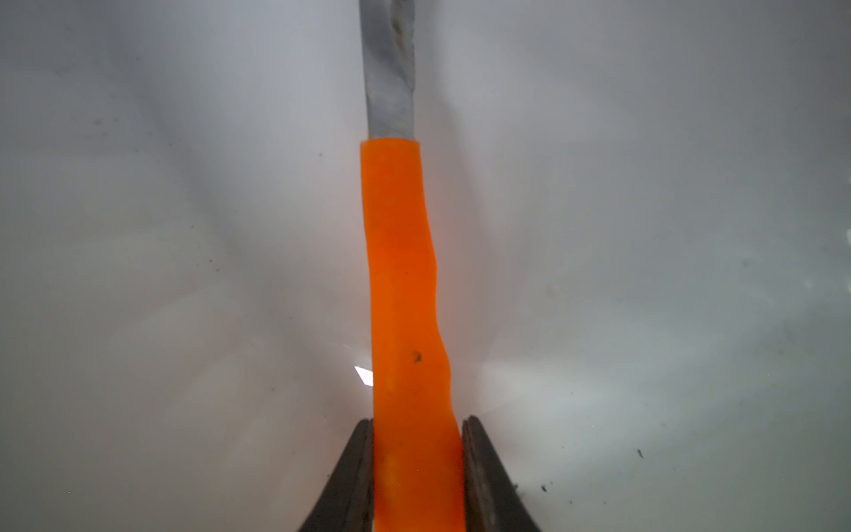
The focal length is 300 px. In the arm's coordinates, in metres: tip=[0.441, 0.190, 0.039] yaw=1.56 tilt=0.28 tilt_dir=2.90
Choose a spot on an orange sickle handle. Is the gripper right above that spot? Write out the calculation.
Orange sickle handle: pixel (418, 438)
Going straight down, the gripper lands at: (419, 435)
Offset right in the picture ≈ -0.002 m
Offset up in the picture ≈ 0.012 m
Picture right, in the arm's axes = (cos(yaw), sin(yaw)) = (cos(1.56), sin(1.56)) = (0.011, 1.000)
Picture up, in the arm's axes = (-sin(yaw), cos(yaw)) = (-1.000, 0.011)
Move = offset right × picture right + offset up × picture up = -0.002 × (0.011, 1.000) + 0.012 × (-1.000, 0.011) = (-0.012, -0.002) m
New position = tip + move = (0.441, 0.190) + (-0.012, -0.002) = (0.429, 0.188) m
Length of the move = √((-0.012)² + (-0.002)²) = 0.012 m
Lined up (within 0.02 m)? 0.012 < 0.02, so yes
